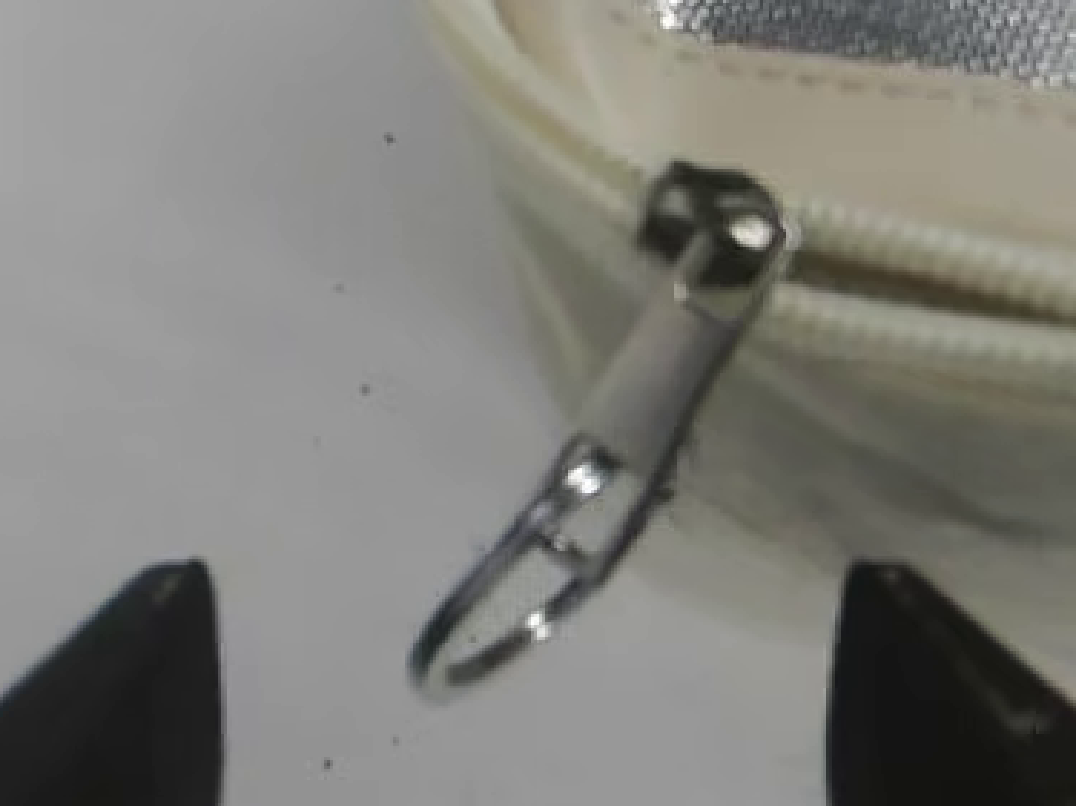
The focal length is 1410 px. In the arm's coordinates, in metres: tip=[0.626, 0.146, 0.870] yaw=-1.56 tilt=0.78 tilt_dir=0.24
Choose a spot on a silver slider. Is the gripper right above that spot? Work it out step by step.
Silver slider: at (715, 236)
Spot straight below the gripper: (665, 767)
Gap right in the picture ≈ 0.020 m
Gap up in the picture ≈ 0.029 m
Picture right, in the arm's axes = (cos(yaw), sin(yaw)) = (cos(-1.56), sin(-1.56)) = (0.011, -1.000)
Picture up, in the arm's axes = (-sin(yaw), cos(yaw)) = (1.000, 0.011)
Move = gap right · picture right + gap up · picture up = 0.020 · (0.011, -1.000) + 0.029 · (1.000, 0.011) = (0.029, -0.020) m
Target = tip + move = (0.626, 0.146) + (0.029, -0.020) = (0.655, 0.126) m
Distance to move = √(0.029² + (-0.020)²) = 0.035 m
Lined up (within 0.02 m)? 0.035 ≥ 0.02, so no
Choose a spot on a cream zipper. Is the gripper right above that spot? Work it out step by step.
Cream zipper: at (1057, 305)
Spot straight below the gripper: (665, 767)
Gap right in the picture ≈ 0.043 m
Gap up in the picture ≈ 0.024 m
Picture right, in the arm's axes = (cos(yaw), sin(yaw)) = (cos(-1.56), sin(-1.56)) = (0.011, -1.000)
Picture up, in the arm's axes = (-sin(yaw), cos(yaw)) = (1.000, 0.011)
Move = gap right · picture right + gap up · picture up = 0.043 · (0.011, -1.000) + 0.024 · (1.000, 0.011) = (0.024, -0.043) m
Target = tip + move = (0.626, 0.146) + (0.024, -0.043) = (0.650, 0.103) m
Distance to move = √(0.024² + (-0.043)²) = 0.049 m
Lined up (within 0.02 m)? 0.049 ≥ 0.02, so no
